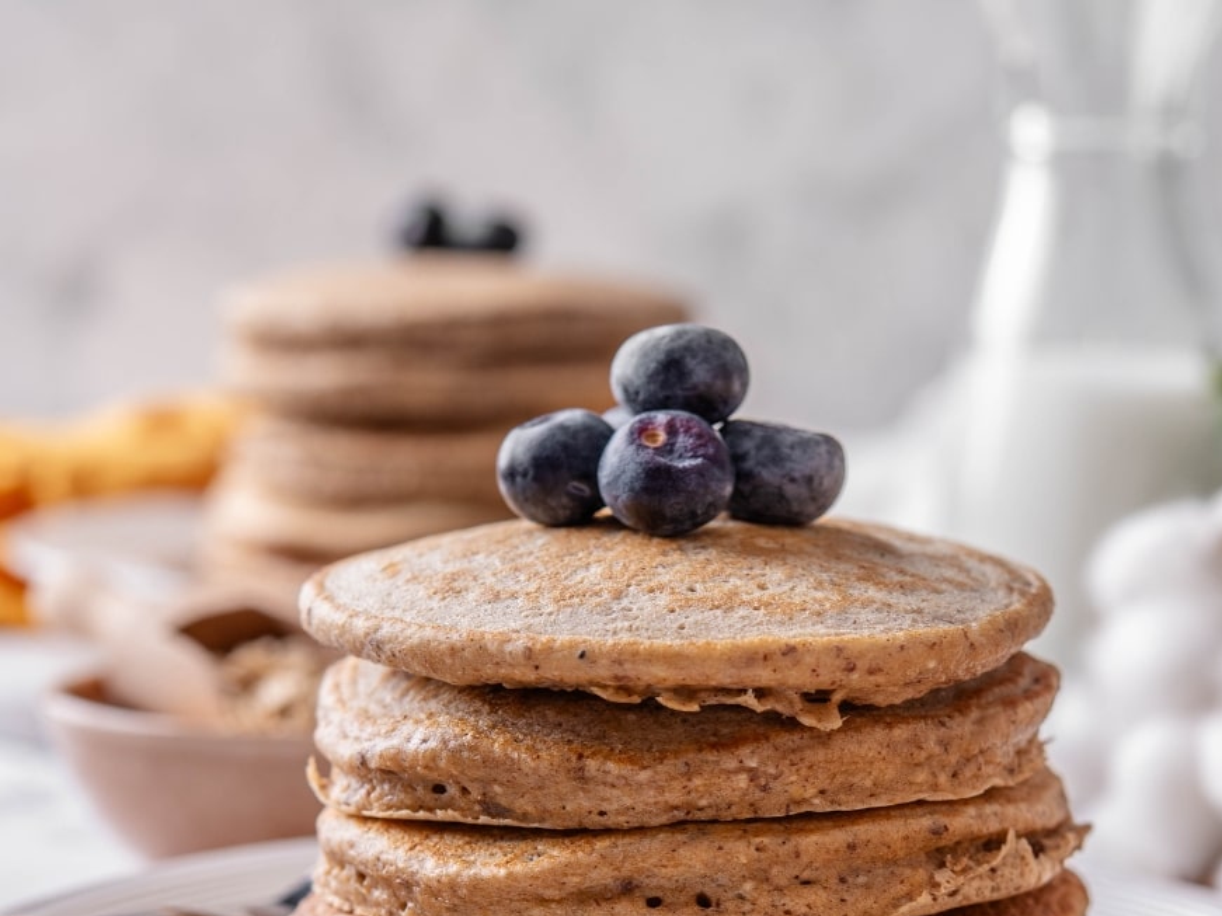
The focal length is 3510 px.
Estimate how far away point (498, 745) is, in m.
0.455
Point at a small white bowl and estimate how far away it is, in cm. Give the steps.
Position in the image: (180, 776)
Endpoints: (49, 731), (316, 815)
Apparent span = √((316 - 49)² + (815 - 731)²) = 280 px
Physical span ≈ 4.9 cm
Depth = focal length × physical span / apparent span = 3510 × 4.9 / 280 = 61.4 cm
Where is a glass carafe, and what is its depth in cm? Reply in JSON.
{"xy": [1088, 222], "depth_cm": 75.5}
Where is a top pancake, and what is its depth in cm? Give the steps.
Position in the image: (682, 613)
Endpoints: (303, 608), (1048, 613)
Apparent span = √((1048 - 303)² + (613 - 608)²) = 745 px
Physical span ≈ 9.8 cm
Depth = focal length × physical span / apparent span = 3510 × 9.8 / 745 = 46.2 cm
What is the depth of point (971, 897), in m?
0.467
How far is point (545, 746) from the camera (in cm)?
45.3
